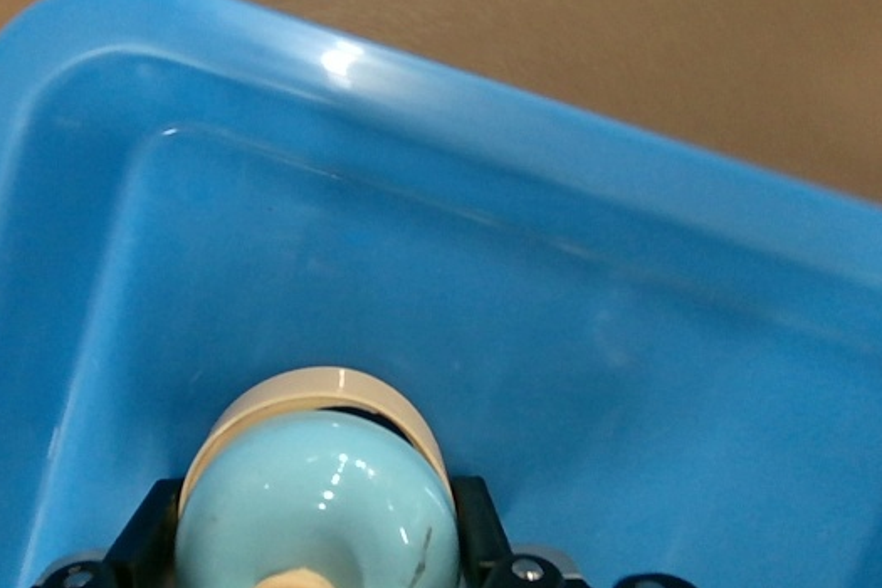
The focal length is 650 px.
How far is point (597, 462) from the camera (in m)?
0.154
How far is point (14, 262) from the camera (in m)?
0.126
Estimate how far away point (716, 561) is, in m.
0.155
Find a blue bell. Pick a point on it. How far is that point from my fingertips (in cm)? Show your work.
Where the fingertips would meet: at (318, 504), depth ~ 16.4 cm
Blue bell: at (318, 535), depth ~ 11.5 cm
Ahead = object depth - fingertip depth = 11.5 - 16.4 = -4.9 cm
Right of the fingertips ~ 0.3 cm
Down from the fingertips ~ -1.3 cm
Distance = sqrt(ahead**2 + right**2 + down**2) = sqrt((-4.9)**2 + 0.3**2 + (-1.3)**2) = 5.1 cm
